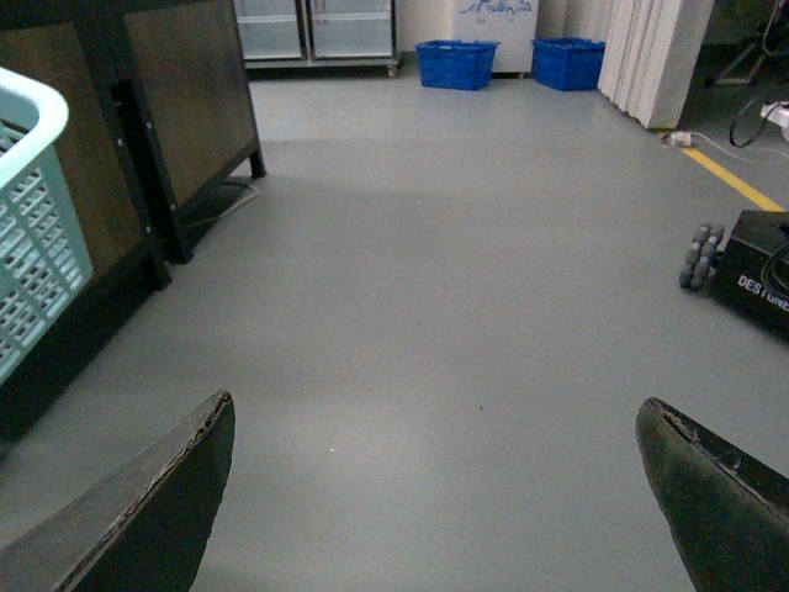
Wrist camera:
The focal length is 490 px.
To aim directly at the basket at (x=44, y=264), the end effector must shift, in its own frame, down.
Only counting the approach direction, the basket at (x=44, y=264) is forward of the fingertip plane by 11 in.
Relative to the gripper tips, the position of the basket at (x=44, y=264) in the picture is higher.
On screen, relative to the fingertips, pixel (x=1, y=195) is higher.
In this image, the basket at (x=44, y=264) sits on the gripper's left.
